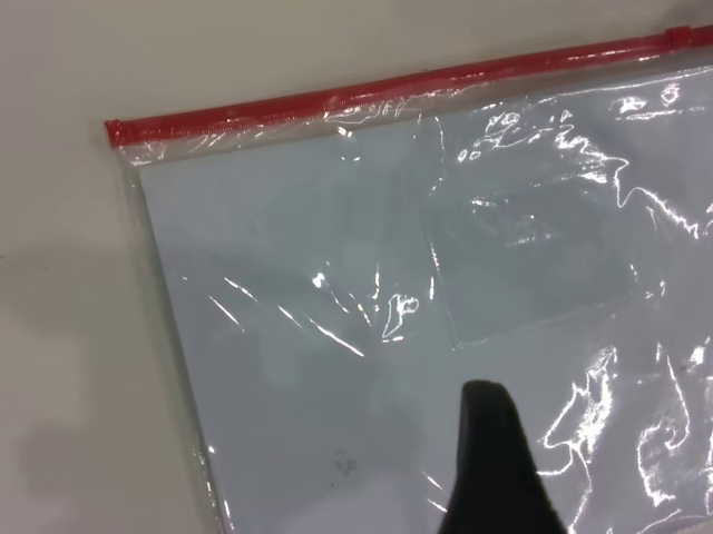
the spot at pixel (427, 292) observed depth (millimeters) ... 306
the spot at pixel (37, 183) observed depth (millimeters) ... 262
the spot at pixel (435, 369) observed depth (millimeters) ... 304
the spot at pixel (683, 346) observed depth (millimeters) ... 341
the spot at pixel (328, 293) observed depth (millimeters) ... 292
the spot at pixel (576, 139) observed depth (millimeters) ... 334
